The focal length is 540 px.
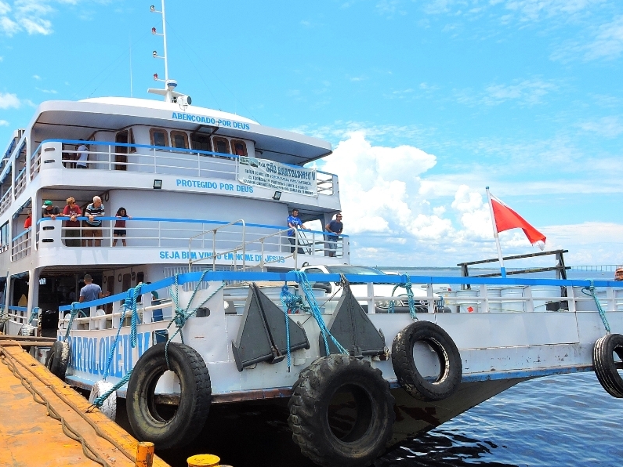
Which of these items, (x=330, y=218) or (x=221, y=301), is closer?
(x=221, y=301)

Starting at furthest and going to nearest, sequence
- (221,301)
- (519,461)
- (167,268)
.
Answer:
1. (167,268)
2. (519,461)
3. (221,301)

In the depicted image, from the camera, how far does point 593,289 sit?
8227mm

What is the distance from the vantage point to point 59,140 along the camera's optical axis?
1151 cm

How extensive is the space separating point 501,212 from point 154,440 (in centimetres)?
693

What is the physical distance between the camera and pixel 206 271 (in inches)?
220

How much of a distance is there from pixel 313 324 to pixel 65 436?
274cm

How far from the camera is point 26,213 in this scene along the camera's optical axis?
17.0 m

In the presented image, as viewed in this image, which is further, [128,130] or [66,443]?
[128,130]

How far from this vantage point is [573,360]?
25.8ft

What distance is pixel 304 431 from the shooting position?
497 cm

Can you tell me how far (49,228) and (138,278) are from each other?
2641mm

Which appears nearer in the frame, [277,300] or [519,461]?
[277,300]

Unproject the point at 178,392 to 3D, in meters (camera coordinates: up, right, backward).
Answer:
(-1.67, -1.39, -5.53)

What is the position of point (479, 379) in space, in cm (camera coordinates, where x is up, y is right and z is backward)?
(-185, 212, -678)

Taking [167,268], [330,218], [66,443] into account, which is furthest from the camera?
[330,218]

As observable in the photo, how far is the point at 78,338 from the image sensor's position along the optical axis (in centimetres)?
940

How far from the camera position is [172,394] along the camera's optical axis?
18.2ft

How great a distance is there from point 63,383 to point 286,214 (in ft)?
25.5

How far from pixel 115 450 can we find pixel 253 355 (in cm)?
157

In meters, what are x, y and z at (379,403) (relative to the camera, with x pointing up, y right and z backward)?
(-1.75, 0.70, -5.50)

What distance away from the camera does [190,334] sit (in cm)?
562

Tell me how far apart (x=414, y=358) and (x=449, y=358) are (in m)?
0.43
